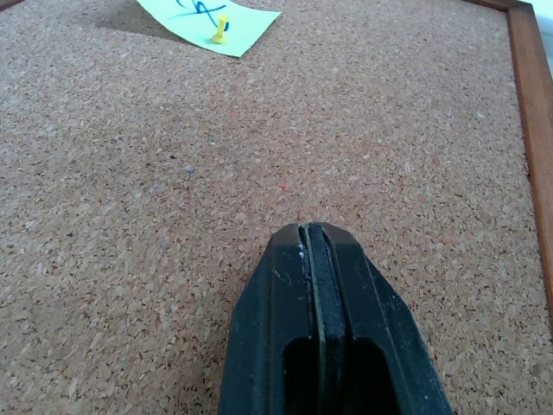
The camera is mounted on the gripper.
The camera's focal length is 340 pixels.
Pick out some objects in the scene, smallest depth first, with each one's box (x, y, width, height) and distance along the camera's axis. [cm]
1. yellow push pin: [212, 15, 16, 29], 17.4 cm
2. green sticky note: [138, 0, 142, 57], 17.8 cm

